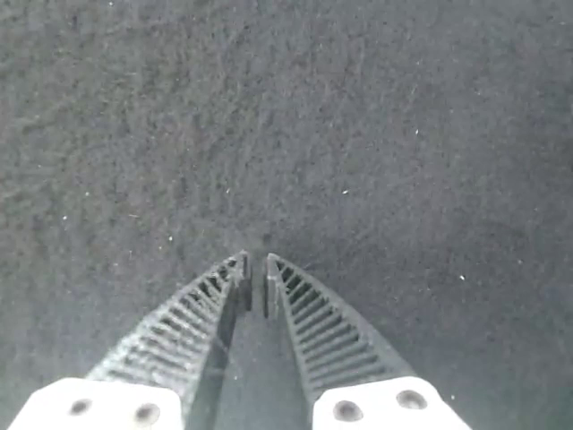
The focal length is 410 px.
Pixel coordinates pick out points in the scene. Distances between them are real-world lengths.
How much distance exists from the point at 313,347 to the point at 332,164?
66 mm

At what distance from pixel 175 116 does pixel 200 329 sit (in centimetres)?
7.9

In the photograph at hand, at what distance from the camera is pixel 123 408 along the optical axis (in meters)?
0.072

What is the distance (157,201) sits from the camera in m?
0.142

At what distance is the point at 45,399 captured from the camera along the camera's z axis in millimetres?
74

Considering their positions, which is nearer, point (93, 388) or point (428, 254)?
point (93, 388)

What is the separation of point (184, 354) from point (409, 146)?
0.096 meters

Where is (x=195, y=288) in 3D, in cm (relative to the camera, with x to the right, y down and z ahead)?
(-2.3, 2.1, 10.8)

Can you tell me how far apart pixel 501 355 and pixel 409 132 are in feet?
0.251

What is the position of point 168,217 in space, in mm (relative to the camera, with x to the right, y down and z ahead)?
(-39, 3, 141)

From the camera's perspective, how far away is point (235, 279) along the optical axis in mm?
115

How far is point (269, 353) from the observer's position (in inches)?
5.19

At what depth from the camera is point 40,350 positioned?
14.2 cm

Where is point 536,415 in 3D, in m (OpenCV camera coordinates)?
(0.079, 0.064, 0.126)

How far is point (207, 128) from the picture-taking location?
14.2 cm

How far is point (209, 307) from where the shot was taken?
0.102 metres

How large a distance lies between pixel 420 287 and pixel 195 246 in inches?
2.96

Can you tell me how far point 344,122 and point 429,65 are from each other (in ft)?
0.112

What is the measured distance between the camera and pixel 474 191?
134 millimetres

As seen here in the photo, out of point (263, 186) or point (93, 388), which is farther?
point (263, 186)

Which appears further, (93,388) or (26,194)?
(26,194)
